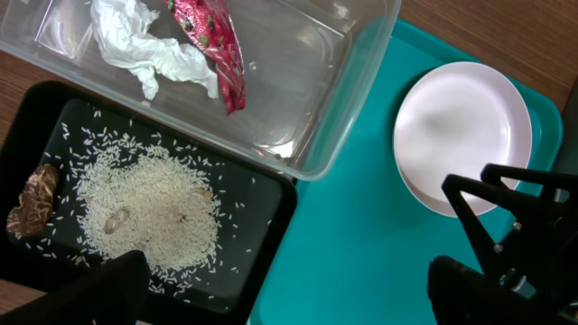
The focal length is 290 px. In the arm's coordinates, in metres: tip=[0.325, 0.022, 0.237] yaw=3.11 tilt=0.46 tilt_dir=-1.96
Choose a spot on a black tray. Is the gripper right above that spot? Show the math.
Black tray: at (57, 105)
Where the gripper would land: (253, 186)
Offset right in the picture: about -0.199 m
Offset up in the picture: about 0.084 m
Picture right, in the arm's axes = (cos(yaw), sin(yaw)) = (cos(3.11), sin(3.11)) = (-1.000, 0.032)
Picture up, in the arm's axes = (-sin(yaw), cos(yaw)) = (-0.032, -1.000)
Move = offset right * picture right + offset up * picture up = -0.199 * (-1.000, 0.032) + 0.084 * (-0.032, -1.000) = (0.196, -0.090) m
Target = tip + move = (0.325, 0.022) + (0.196, -0.090) = (0.521, -0.068) m
Distance to move = sqrt(0.196^2 + (-0.090)^2) = 0.216 m
Lined up (within 0.02 m)? 0.216 >= 0.02, so no
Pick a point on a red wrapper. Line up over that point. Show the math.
Red wrapper: at (201, 14)
Where the gripper would land: (253, 186)
Offset right in the picture: about -0.053 m
Offset up in the picture: about 0.170 m
Picture right, in the arm's axes = (cos(yaw), sin(yaw)) = (cos(3.11), sin(3.11)) = (-1.000, 0.032)
Picture up, in the arm's axes = (-sin(yaw), cos(yaw)) = (-0.032, -1.000)
Move = offset right * picture right + offset up * picture up = -0.053 * (-1.000, 0.032) + 0.170 * (-0.032, -1.000) = (0.048, -0.172) m
Target = tip + move = (0.325, 0.022) + (0.048, -0.172) = (0.373, -0.150) m
Distance to move = sqrt(0.048^2 + (-0.172)^2) = 0.179 m
Lined up to begin with (within 0.02 m)? 0.179 >= 0.02, so no
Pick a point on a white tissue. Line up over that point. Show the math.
White tissue: at (141, 53)
Where the gripper would land: (253, 186)
Offset right in the picture: about -0.107 m
Offset up in the picture: about 0.129 m
Picture right, in the arm's axes = (cos(yaw), sin(yaw)) = (cos(3.11), sin(3.11)) = (-1.000, 0.032)
Picture up, in the arm's axes = (-sin(yaw), cos(yaw)) = (-0.032, -1.000)
Move = offset right * picture right + offset up * picture up = -0.107 * (-1.000, 0.032) + 0.129 * (-0.032, -1.000) = (0.103, -0.132) m
Target = tip + move = (0.325, 0.022) + (0.103, -0.132) = (0.428, -0.110) m
Distance to move = sqrt(0.103^2 + (-0.132)^2) = 0.167 m
Lined up to begin with (within 0.02 m)? 0.167 >= 0.02, so no
